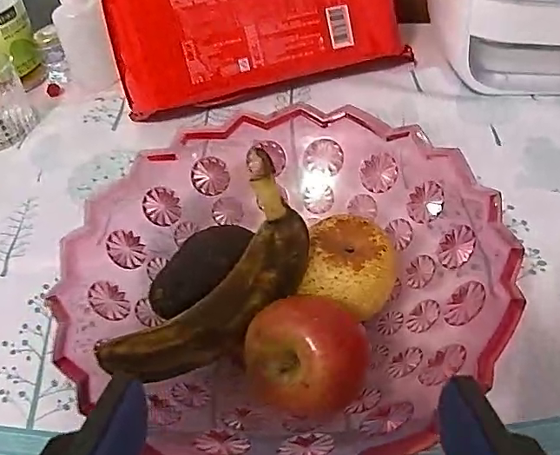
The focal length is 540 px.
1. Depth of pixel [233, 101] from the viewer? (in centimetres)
53 cm
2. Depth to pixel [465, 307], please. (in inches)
11 in
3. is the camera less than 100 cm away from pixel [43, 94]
yes
